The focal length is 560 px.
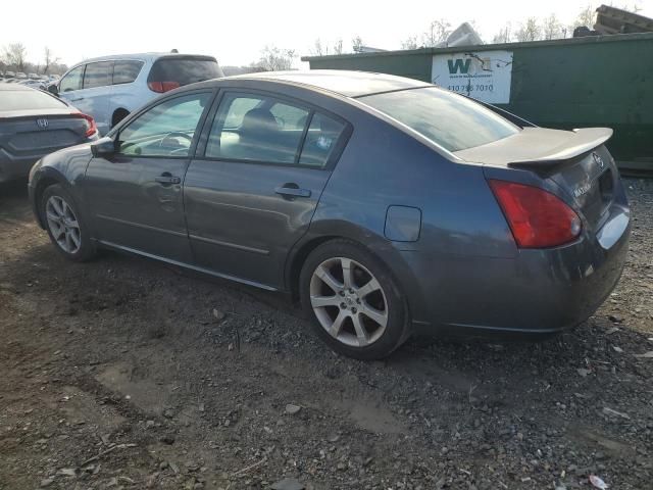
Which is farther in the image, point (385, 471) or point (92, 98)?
point (92, 98)

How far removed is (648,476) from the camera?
2287 mm

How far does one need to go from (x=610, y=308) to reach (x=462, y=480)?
6.60 ft

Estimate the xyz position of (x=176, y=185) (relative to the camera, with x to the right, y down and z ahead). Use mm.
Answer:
(-1015, -403, 3766)

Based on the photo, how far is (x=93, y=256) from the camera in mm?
4797

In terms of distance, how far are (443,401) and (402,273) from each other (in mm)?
682

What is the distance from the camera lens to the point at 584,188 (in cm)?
282

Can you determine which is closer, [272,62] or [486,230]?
[486,230]

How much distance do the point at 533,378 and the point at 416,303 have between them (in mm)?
769

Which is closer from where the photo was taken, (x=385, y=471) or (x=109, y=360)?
(x=385, y=471)

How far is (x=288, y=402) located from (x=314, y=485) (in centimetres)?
61

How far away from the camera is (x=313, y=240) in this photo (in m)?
3.17

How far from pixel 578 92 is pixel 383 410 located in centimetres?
650

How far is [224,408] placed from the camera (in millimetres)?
2832

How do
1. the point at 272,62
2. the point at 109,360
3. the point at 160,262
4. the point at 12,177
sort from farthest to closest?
the point at 272,62, the point at 12,177, the point at 160,262, the point at 109,360

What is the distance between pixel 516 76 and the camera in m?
8.09

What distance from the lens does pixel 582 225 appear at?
2.68 m

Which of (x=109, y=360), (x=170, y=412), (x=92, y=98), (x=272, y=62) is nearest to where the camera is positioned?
(x=170, y=412)

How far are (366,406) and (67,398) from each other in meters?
1.56

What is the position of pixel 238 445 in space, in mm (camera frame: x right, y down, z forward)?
(-406, 921, 2564)

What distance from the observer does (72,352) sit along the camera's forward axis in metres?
3.40

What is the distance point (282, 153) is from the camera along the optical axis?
3332mm

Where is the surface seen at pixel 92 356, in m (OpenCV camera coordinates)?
(-1.41, 0.67, 3.36)
